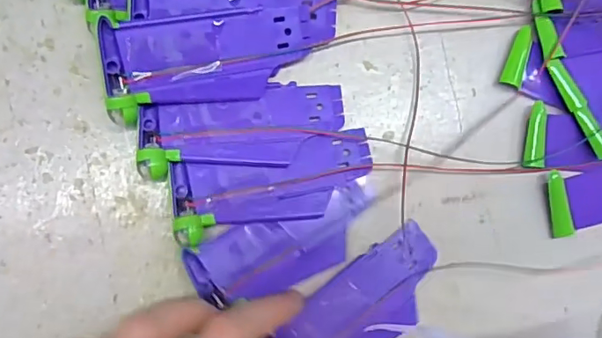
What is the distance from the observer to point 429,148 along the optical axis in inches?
9.51

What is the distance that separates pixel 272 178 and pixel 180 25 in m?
0.076

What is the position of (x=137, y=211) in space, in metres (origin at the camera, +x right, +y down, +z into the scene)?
(-0.071, 0.019, 0.223)

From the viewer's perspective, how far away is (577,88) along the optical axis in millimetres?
244

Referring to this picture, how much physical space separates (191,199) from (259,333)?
65 mm

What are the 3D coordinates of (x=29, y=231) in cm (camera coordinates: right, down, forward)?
(-11.5, 2.6, 21.5)

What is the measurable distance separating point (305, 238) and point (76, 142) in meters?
0.109

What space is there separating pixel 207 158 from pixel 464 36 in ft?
0.452

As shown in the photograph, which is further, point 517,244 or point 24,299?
point 517,244

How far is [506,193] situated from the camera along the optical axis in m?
0.245

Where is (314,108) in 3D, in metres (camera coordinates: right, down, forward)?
(0.006, -0.028, 0.233)

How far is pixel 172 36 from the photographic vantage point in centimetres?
21.4

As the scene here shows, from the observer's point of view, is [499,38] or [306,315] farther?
[499,38]

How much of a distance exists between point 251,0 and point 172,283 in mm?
129

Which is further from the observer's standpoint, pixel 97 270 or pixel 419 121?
pixel 419 121

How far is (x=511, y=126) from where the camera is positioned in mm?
246

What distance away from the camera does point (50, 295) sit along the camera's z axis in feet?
0.706

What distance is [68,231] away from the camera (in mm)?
218

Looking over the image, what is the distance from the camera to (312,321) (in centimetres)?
22.5

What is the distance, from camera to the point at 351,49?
0.241 metres
